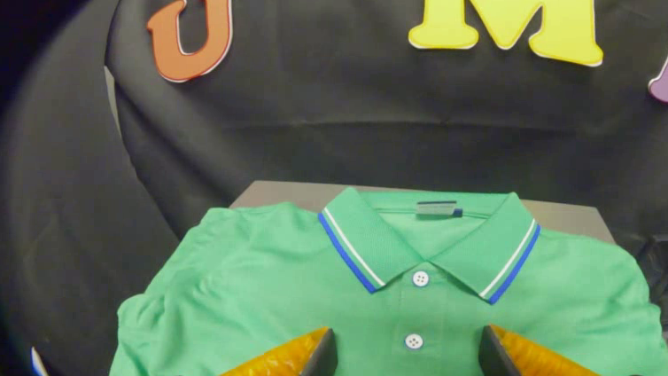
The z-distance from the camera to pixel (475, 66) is 415 mm.
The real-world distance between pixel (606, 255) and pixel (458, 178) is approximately 478 mm.
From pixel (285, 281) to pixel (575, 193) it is 714 mm.
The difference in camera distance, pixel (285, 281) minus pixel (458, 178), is -410 mm.
